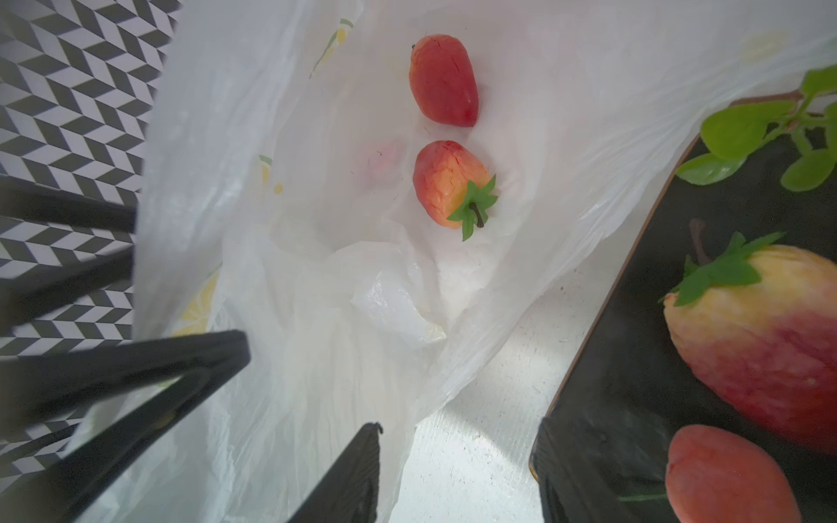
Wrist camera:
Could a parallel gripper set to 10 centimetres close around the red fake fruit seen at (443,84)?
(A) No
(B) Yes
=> B
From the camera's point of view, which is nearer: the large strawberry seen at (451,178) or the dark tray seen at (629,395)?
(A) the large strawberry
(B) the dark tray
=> B
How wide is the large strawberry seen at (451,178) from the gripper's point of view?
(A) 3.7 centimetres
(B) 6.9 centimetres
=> B
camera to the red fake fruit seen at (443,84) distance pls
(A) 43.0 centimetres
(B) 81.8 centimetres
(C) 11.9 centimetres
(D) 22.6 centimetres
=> D
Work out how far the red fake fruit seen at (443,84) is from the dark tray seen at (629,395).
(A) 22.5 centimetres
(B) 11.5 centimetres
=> A
